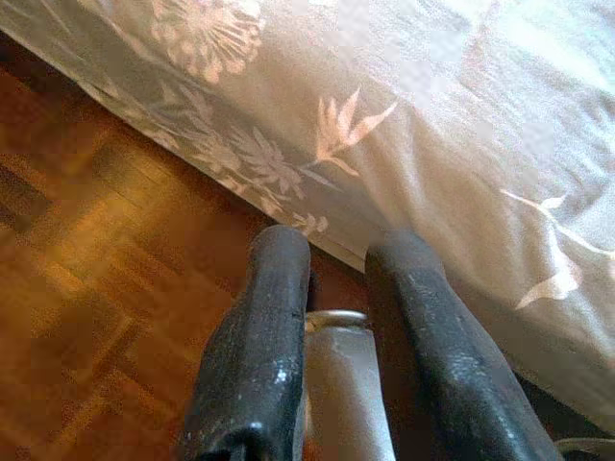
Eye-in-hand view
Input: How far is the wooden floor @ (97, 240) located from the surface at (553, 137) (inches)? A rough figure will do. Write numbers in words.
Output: Twenty-seven inches
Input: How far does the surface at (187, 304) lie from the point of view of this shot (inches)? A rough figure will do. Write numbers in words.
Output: Twenty-six inches
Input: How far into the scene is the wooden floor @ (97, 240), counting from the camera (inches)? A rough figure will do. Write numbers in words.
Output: Twenty-six inches
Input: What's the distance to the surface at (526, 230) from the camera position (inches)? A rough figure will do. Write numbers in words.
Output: Eleven inches
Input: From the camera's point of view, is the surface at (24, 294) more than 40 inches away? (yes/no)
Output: No
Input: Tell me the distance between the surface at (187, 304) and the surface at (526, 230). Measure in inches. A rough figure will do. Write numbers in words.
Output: Twenty-one inches
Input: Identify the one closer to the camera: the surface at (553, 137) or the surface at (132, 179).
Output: The surface at (553, 137)
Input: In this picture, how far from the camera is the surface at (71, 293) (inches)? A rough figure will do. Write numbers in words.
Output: Twenty-six inches
